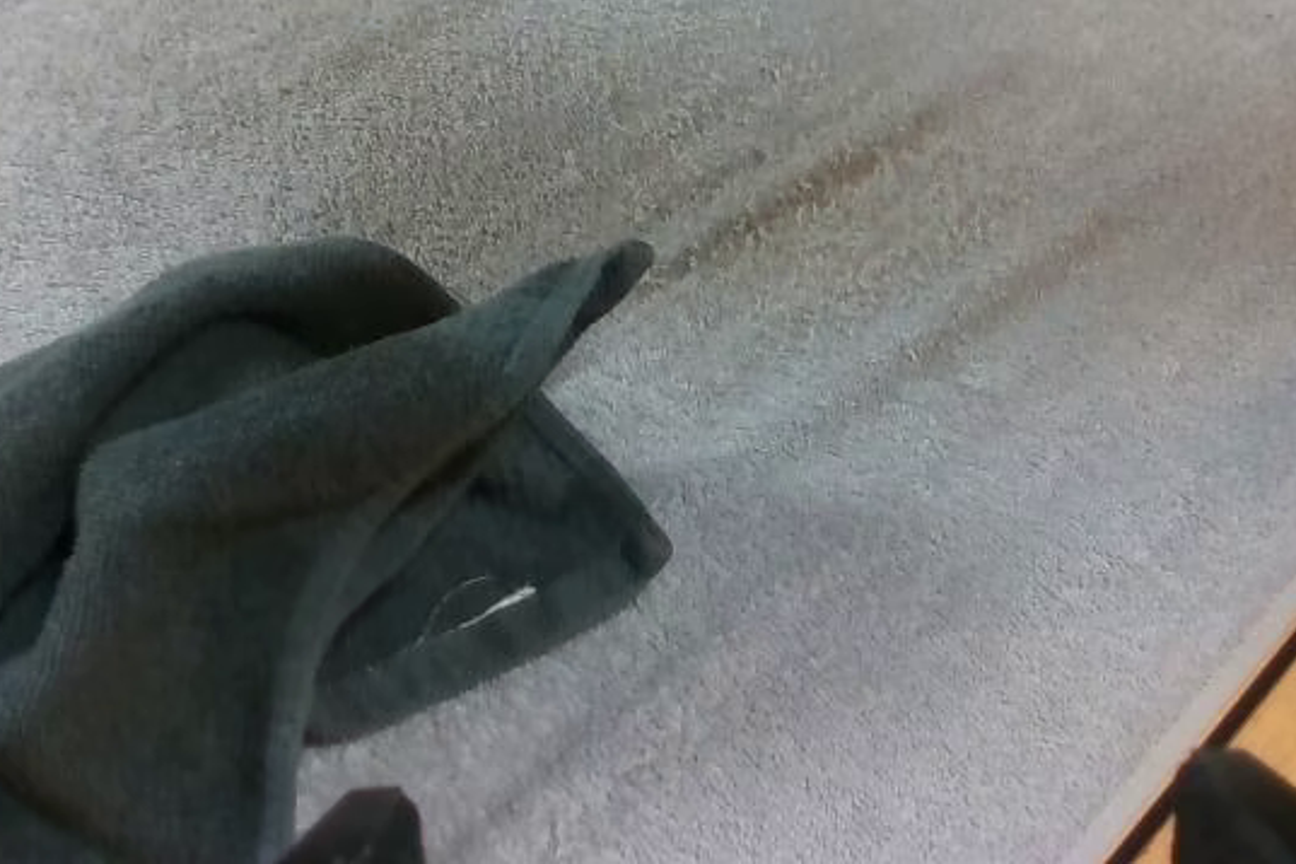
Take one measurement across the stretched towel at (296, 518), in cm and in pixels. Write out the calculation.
Real size: about 12.3 cm
Opposite edges: (296, 247), (296, 754)
Size in pixels = 754 - 247 = 507 px
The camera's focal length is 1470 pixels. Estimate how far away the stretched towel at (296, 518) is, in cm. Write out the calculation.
Depth = focal length * real size / size in pixels = 1470 * 12.3 / 507 = 35.7 cm
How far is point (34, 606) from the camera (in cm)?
32.3
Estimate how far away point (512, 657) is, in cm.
34.6
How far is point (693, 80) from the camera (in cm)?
45.6
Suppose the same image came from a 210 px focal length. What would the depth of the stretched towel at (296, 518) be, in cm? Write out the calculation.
Depth = focal length * real size / size in pixels = 210 * 12.3 / 507 = 5.1 cm
